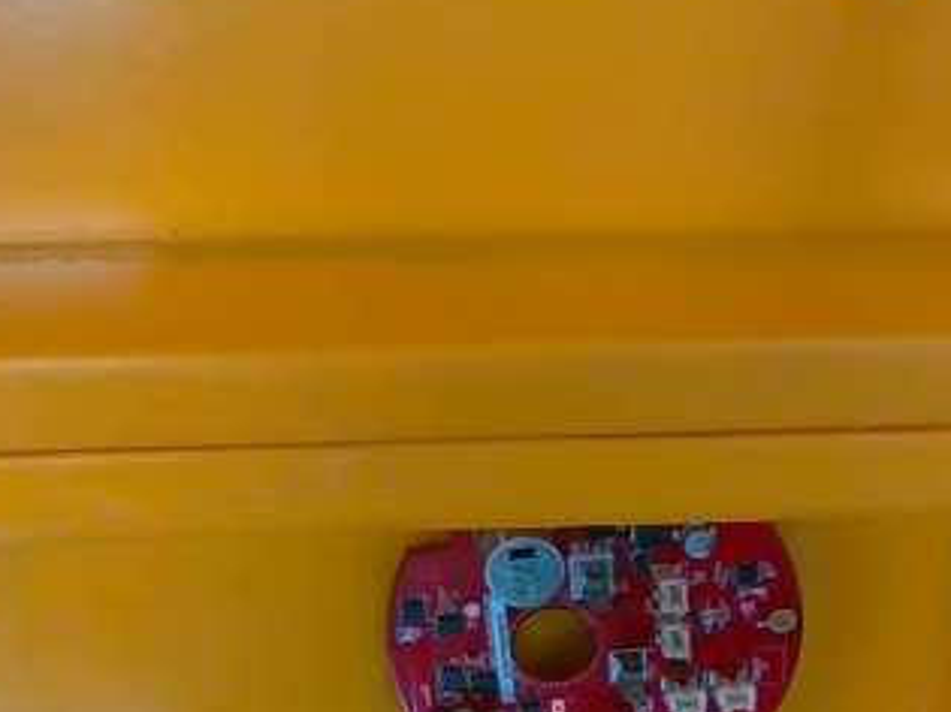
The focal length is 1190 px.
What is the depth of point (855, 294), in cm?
21.3
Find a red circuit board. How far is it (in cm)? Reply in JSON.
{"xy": [671, 653], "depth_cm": 25.6}
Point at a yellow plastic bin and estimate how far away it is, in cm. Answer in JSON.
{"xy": [83, 131], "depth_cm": 22.5}
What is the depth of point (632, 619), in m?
0.261
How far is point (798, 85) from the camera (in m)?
0.234
